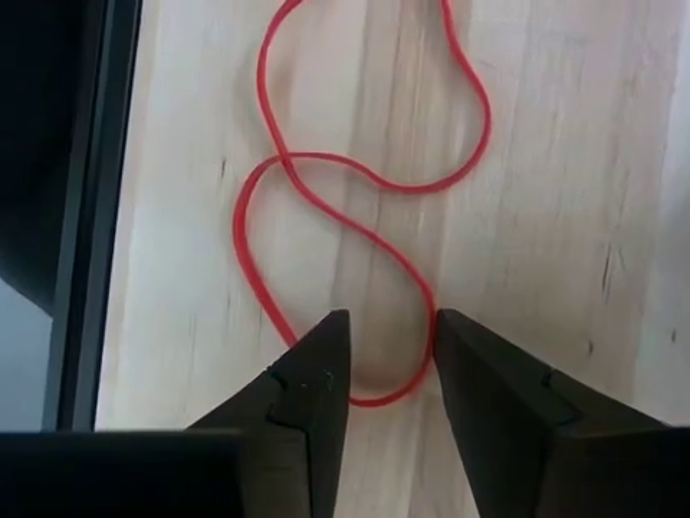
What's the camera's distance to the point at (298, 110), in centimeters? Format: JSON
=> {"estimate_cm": 10.2}
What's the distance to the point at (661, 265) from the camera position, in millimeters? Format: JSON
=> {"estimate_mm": 82}
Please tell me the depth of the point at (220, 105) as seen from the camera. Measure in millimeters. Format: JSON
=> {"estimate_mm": 108}
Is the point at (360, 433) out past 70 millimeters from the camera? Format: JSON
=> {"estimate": true}
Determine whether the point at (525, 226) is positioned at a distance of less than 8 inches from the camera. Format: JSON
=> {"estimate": true}
